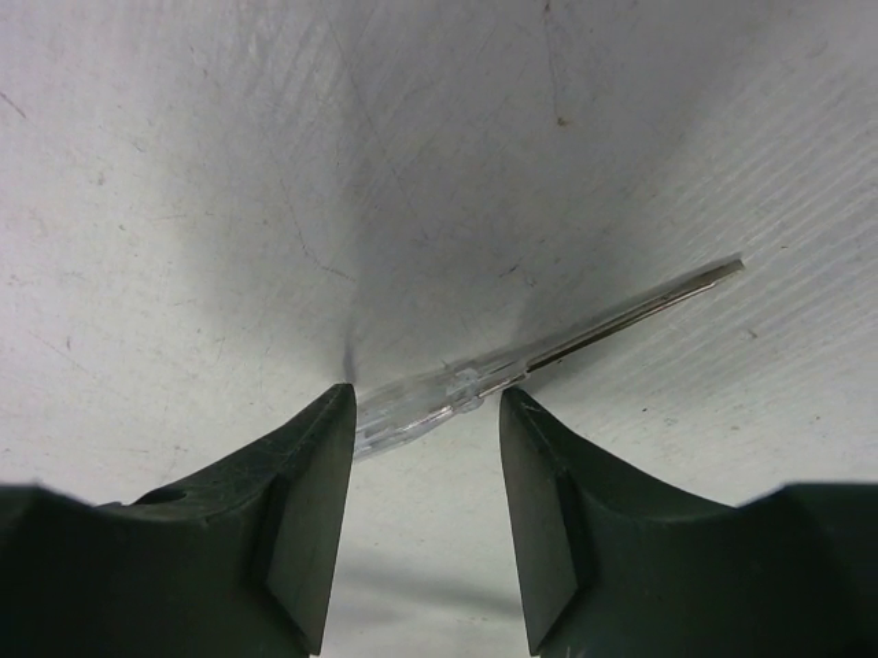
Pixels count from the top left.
which way to nudge the arm for the long thin translucent strip located at x=549, y=350, left or right
Use a full sentence.
In this image, the long thin translucent strip located at x=549, y=350 sits on the gripper's right.
